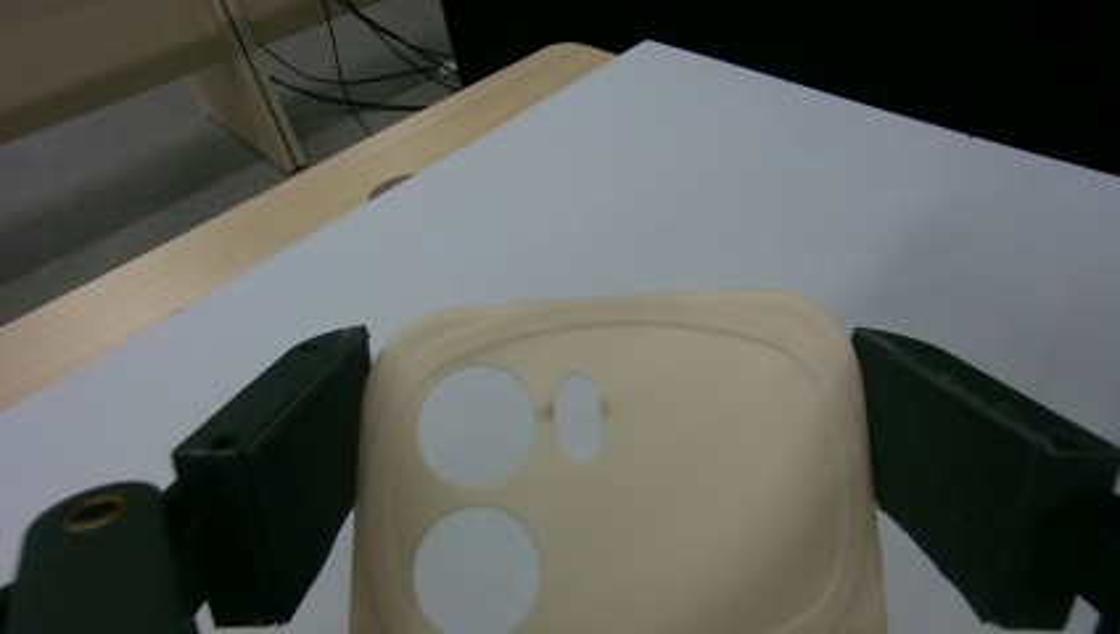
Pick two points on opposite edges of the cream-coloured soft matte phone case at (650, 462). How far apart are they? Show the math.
Physical size ~ 7.5 cm
Endpoints: (363, 462), (867, 462)
Size in pixels = 867 - 363 = 504 px
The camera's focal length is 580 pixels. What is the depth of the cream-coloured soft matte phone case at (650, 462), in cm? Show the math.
Distance from the camera = focal length * physical size / size in pixels = 580 * 7.5 / 504 = 8.6 cm
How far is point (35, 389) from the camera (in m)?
0.295
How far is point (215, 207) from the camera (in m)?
1.508
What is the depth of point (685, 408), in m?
0.084
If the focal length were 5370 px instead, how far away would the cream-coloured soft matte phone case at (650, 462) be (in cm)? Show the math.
Distance from the camera = focal length * physical size / size in pixels = 5370 * 7.5 / 504 = 79.9 cm
